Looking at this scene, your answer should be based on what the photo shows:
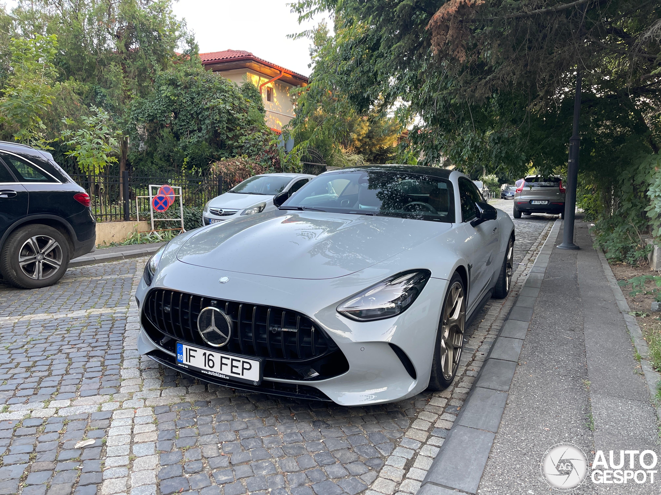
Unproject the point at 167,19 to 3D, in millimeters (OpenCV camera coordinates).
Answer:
(-7019, -9874, 21672)

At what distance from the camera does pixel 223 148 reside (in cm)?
1783

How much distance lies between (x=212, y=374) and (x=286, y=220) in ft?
4.75

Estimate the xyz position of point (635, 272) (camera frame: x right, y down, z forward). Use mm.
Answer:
(4577, 370, 7523)

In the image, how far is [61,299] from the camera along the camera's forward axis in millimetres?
5699

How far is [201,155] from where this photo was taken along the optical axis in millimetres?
18016

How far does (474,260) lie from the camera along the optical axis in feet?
13.4

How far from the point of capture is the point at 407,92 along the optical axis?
10.8 meters

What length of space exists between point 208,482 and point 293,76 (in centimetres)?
2831

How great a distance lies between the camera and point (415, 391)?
2902mm

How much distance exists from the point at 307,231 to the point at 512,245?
12.1 feet

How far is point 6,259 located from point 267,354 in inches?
181

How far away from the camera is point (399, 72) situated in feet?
31.5

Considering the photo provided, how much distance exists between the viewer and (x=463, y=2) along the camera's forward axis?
230 inches

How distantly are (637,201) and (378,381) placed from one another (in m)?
7.31

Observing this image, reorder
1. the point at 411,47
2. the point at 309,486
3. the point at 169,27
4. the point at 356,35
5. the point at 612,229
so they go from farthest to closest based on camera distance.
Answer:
the point at 169,27, the point at 356,35, the point at 612,229, the point at 411,47, the point at 309,486

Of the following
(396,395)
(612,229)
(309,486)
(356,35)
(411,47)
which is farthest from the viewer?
(356,35)

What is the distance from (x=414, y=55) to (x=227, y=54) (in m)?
23.0

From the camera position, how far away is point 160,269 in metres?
3.29

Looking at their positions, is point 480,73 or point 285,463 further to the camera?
point 480,73

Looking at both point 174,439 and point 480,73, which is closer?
point 174,439

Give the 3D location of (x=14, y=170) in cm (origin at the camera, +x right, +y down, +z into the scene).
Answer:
(-371, -91, 590)
